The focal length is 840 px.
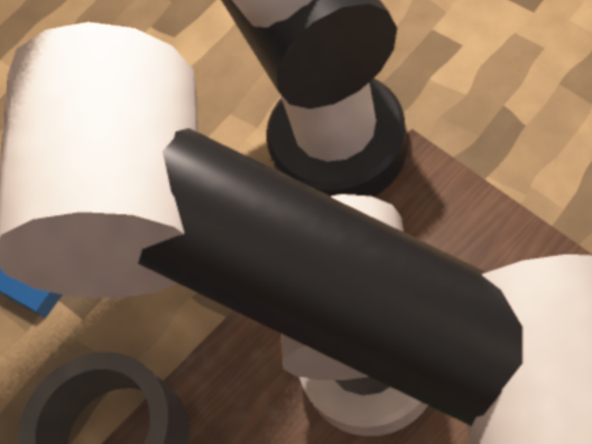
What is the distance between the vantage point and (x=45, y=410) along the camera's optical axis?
1.857 feet

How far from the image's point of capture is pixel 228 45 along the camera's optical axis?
28.91 inches

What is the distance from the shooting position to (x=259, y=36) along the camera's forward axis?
1.626 ft

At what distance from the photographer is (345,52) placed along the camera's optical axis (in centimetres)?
50.1

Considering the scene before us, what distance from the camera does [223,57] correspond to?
2.393ft

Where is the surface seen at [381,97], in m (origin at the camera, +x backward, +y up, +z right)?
(-0.639, 0.094, 0.065)

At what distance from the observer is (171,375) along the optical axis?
60.7 centimetres

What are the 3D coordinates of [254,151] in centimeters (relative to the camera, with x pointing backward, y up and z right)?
(-68.1, 5.6, -3.3)

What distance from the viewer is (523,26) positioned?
0.689 metres

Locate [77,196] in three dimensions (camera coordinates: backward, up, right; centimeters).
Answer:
(-28.0, 0.8, -7.0)

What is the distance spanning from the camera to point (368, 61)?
0.518 meters

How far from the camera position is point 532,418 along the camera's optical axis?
273 millimetres
